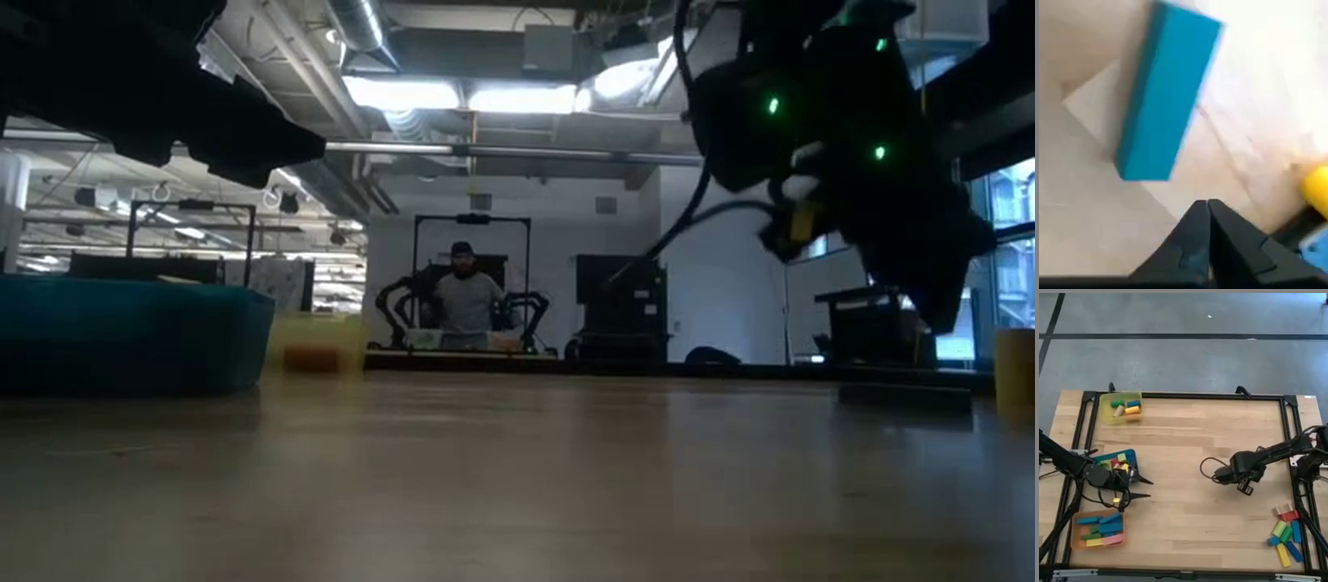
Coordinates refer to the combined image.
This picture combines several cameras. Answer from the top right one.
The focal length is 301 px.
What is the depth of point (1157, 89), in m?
0.12
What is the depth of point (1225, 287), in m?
0.08
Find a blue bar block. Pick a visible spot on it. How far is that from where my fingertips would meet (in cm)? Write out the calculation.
Where the fingertips would meet: at (1208, 216), depth ≈ 10.9 cm
Blue bar block: at (1166, 88), depth ≈ 12.2 cm
Ahead = object depth - fingertip depth = 12.2 - 10.9 = 1.3 cm
Right of the fingertips ≈ -1.6 cm
Down from the fingertips ≈ -5.0 cm
Total distance = √(ahead² + right² + down²) = √(1.3² + (-1.6)² + (-5.0)²) = 5.4 cm
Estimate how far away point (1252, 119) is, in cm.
16.6
